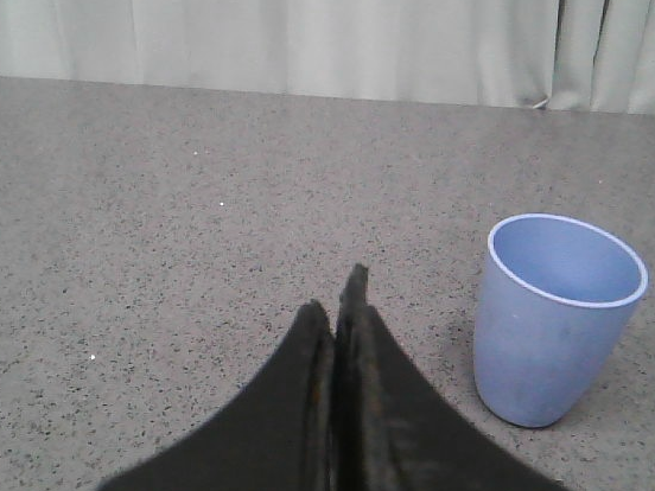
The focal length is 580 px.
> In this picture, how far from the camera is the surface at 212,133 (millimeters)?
637 mm
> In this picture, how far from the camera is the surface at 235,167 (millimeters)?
575 mm
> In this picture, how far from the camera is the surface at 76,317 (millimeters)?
396 mm
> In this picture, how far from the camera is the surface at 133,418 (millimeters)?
334 mm
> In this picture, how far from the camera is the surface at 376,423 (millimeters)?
73 mm
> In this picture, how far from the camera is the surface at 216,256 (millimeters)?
456 mm
